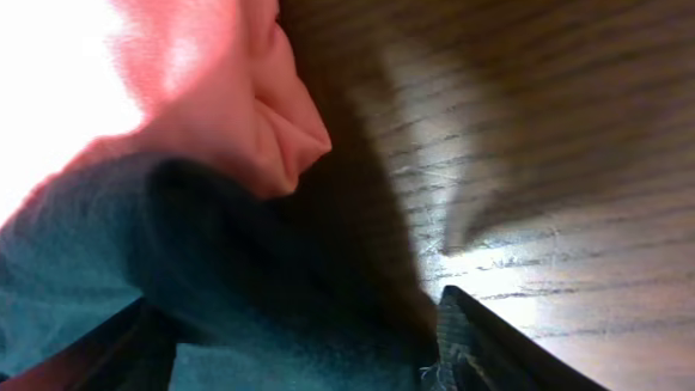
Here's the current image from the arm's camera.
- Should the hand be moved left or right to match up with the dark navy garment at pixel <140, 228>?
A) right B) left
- B
